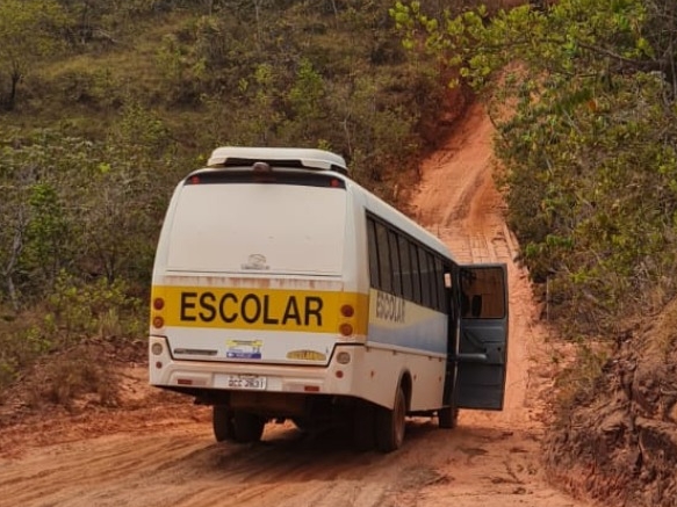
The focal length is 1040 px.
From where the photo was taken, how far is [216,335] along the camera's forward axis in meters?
10.9

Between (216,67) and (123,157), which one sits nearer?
(123,157)

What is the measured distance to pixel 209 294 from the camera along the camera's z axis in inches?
432

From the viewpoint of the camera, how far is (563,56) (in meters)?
11.3

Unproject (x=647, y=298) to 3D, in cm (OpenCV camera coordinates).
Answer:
(304, 45, 1017)

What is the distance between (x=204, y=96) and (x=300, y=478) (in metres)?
28.8

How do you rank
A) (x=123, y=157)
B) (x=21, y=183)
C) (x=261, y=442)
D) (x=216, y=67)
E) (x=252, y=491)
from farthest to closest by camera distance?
1. (x=216, y=67)
2. (x=123, y=157)
3. (x=21, y=183)
4. (x=261, y=442)
5. (x=252, y=491)

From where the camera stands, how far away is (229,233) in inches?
438

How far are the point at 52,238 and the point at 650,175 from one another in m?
13.0

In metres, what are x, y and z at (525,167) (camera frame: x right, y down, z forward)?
(4.09, -1.88, 22.73)

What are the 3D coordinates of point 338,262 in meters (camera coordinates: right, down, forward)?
(0.00, 0.10, 10.81)

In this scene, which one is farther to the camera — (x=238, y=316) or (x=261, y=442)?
(x=261, y=442)

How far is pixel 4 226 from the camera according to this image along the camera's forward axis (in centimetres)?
2058

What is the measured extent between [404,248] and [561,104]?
5.06m

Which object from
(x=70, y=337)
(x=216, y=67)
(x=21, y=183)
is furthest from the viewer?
(x=216, y=67)

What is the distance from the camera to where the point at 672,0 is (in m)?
11.9

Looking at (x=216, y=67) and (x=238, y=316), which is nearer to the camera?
(x=238, y=316)

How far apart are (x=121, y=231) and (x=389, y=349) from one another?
1226 cm

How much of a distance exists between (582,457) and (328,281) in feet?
10.1

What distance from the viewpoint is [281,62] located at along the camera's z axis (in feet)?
133

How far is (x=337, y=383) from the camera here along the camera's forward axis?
10648 millimetres

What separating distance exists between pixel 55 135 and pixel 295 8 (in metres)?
21.0

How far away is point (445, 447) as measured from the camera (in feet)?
44.2
